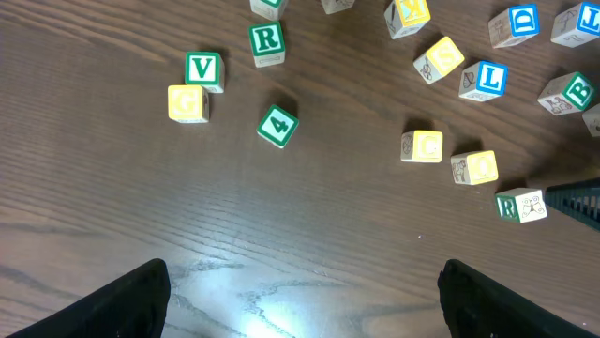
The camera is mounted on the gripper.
**How far should the jaws open to grab the green block @ x=277, y=126 (centimetres)? Number only.**
2.8

**Grasp planning: width of the green-lettered block @ x=265, y=33 (centimetres)? Number only.**
3.0

**Distance of the green-lettered block @ x=265, y=33 from the lens (centimetres)? Number only.**
28.1

**How far apart are the green-lettered block @ x=265, y=33 and the green block @ x=277, y=126 in real space, point to point (centimetres)? Number only.**
8.7

